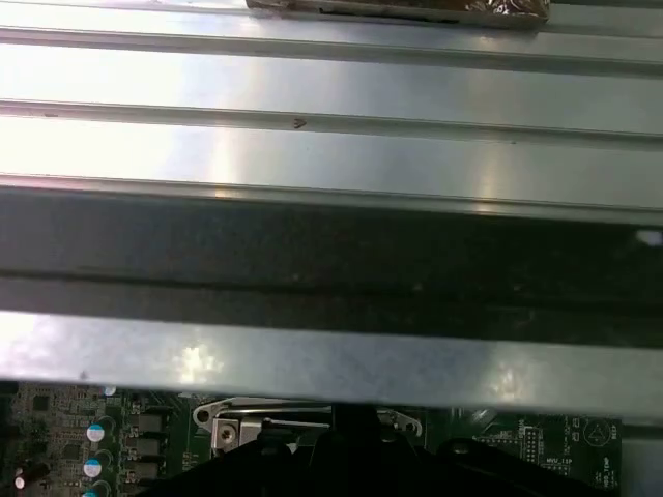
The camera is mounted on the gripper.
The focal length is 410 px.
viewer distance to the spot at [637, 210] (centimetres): 21.8
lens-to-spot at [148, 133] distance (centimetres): 21.5
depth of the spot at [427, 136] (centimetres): 21.8
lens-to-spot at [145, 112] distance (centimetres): 21.6
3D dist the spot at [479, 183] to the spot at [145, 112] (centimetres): 18.0
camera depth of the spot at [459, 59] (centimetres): 22.0
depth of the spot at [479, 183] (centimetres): 21.7
